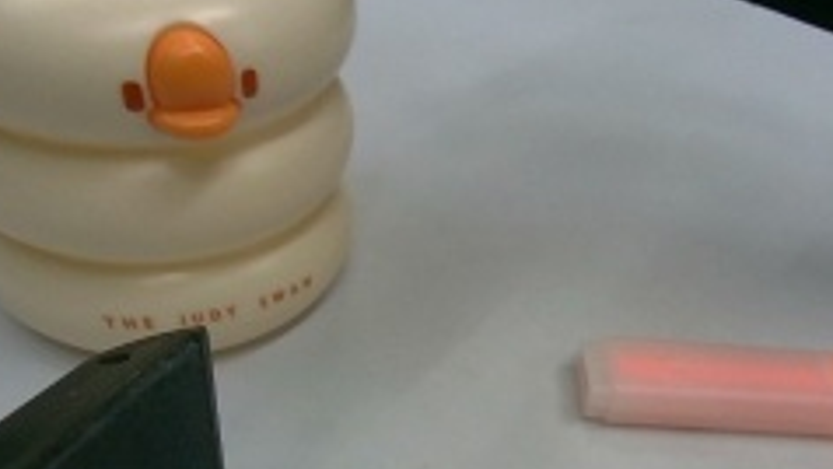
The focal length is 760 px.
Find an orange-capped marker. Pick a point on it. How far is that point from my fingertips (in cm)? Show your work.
Where the fingertips would meet: pixel (586, 380), depth ~ 11.4 cm
Orange-capped marker: pixel (652, 383), depth ~ 21.5 cm
Forward = object depth - fingertip depth = 21.5 - 11.4 = 10.1 cm
Right of the fingertips ~ 2.7 cm
Down from the fingertips ~ 0.7 cm
Distance = sqrt(forward**2 + right**2 + down**2) = sqrt(10.1**2 + 2.7**2 + 0.7**2) = 10.5 cm
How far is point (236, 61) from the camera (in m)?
0.156
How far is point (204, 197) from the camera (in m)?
0.173
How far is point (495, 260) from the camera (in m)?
0.264
